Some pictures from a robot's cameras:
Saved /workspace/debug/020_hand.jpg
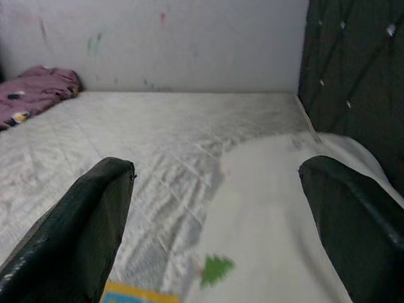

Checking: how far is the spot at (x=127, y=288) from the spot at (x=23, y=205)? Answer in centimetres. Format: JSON {"estimate_cm": 38.9}
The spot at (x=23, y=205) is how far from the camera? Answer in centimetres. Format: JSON {"estimate_cm": 63.5}
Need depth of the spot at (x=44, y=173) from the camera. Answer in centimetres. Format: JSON {"estimate_cm": 76.1}
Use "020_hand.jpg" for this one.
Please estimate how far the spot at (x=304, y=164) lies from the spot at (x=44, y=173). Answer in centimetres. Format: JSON {"estimate_cm": 83.6}
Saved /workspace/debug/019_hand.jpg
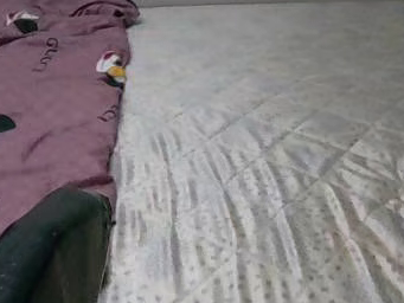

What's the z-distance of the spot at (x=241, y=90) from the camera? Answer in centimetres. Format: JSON {"estimate_cm": 91.4}
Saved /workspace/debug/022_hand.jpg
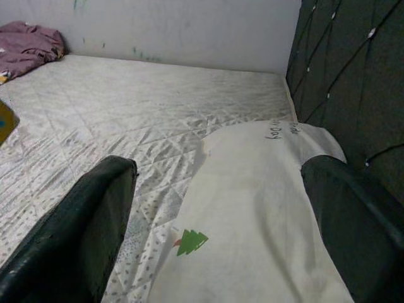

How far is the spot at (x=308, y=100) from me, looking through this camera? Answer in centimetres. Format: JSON {"estimate_cm": 83.7}
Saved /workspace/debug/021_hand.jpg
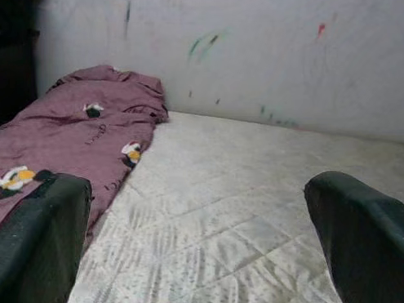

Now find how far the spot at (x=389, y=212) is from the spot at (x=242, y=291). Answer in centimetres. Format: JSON {"estimate_cm": 56.1}
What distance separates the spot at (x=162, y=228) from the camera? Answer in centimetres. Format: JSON {"estimate_cm": 70.7}
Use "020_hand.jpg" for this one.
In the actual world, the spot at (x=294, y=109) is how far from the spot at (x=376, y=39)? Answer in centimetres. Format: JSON {"estimate_cm": 60.8}
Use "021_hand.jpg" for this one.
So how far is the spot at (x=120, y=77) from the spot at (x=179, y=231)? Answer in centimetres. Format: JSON {"estimate_cm": 81.0}
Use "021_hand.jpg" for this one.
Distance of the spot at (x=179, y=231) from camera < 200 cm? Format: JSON {"estimate": true}
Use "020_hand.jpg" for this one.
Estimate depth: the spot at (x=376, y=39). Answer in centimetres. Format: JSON {"estimate_cm": 50.9}
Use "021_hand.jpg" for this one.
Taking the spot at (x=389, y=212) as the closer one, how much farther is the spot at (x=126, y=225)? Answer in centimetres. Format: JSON {"estimate_cm": 62.5}
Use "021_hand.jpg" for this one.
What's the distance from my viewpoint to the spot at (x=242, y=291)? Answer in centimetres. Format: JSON {"estimate_cm": 58.3}
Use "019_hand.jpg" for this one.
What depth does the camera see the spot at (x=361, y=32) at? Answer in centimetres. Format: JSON {"estimate_cm": 118.4}
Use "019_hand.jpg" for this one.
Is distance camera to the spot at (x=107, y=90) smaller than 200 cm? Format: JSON {"estimate": true}
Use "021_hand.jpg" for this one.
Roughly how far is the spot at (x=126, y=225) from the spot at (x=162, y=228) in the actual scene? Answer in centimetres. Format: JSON {"estimate_cm": 7.9}
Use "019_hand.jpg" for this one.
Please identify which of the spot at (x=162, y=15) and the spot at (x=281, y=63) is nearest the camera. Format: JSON {"estimate": "spot at (x=281, y=63)"}
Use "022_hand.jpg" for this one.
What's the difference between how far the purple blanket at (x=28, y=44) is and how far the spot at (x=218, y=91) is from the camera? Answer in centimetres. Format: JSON {"estimate_cm": 22.8}
